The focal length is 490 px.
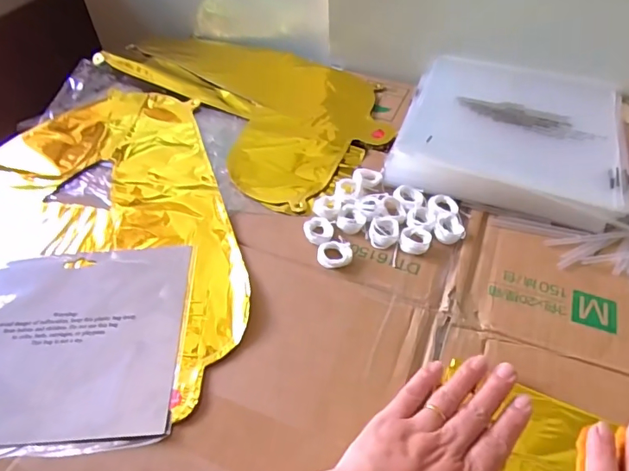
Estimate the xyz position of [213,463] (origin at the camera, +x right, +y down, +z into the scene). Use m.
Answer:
(-0.067, 0.152, 0.330)

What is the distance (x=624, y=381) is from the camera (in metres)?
0.358

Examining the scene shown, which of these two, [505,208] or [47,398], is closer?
[47,398]

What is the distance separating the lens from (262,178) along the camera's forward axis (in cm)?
50.9

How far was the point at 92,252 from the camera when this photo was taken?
1.480ft

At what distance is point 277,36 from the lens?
2.479 ft

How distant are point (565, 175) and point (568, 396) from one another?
212 millimetres

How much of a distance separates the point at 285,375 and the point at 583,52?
1.700 ft

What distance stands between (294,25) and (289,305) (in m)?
0.506

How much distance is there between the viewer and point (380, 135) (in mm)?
550

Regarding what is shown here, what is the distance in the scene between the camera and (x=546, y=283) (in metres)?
0.417

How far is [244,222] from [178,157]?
12.8 cm

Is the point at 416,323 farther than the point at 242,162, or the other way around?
the point at 242,162

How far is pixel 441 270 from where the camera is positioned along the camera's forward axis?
429mm

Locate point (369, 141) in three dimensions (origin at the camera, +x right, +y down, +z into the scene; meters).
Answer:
(0.061, -0.104, 0.549)

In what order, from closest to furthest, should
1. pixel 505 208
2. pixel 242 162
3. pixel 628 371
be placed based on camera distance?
pixel 628 371 < pixel 505 208 < pixel 242 162

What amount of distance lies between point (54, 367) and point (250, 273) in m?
0.167

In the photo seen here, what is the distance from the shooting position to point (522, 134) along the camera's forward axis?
20.19 inches

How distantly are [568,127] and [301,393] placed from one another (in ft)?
1.304

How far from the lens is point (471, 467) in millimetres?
301

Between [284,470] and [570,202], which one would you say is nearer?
[284,470]

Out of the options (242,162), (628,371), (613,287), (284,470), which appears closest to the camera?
(284,470)

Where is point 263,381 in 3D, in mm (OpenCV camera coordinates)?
(-38, 108, 365)
